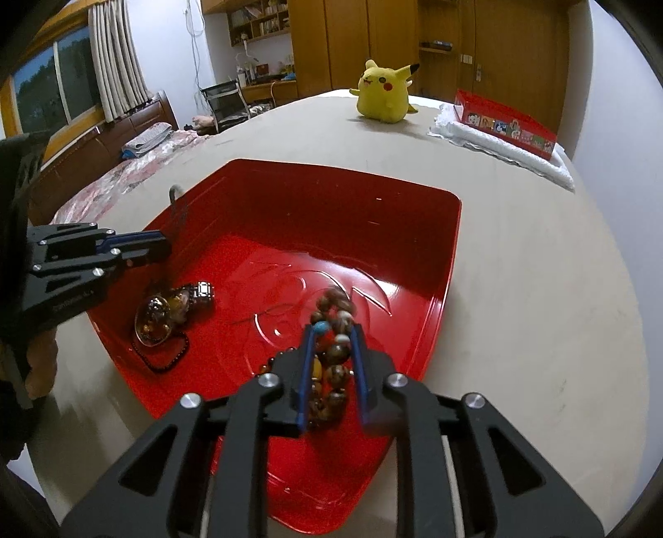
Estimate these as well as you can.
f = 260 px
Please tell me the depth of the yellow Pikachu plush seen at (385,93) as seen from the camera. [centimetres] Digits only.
45
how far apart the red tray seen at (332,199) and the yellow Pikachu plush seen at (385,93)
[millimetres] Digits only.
401
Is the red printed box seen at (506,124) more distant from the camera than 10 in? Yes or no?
Yes.
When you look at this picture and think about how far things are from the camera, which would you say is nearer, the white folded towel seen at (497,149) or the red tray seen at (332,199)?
red tray
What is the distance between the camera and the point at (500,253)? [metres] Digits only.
0.23
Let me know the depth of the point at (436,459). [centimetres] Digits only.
4
